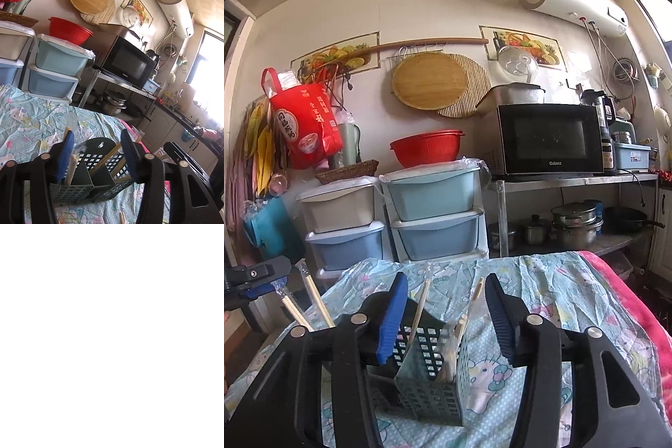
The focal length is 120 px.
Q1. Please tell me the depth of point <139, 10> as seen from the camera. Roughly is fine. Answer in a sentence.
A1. The image puts point <139, 10> at a depth of 100 cm.

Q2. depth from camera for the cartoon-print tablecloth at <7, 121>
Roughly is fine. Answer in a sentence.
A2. Along the camera's viewing axis, the cartoon-print tablecloth at <7, 121> is 28 cm out.

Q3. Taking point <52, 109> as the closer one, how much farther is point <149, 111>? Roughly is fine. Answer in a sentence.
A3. The extra depth of point <149, 111> over point <52, 109> is 118 cm.

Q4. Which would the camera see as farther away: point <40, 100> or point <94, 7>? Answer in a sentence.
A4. Ranking point <40, 100> and point <94, 7> by depth, the farther comes out as point <94, 7>.

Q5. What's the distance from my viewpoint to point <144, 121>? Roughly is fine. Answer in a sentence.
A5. The distance between the lens and point <144, 121> is 172 cm.

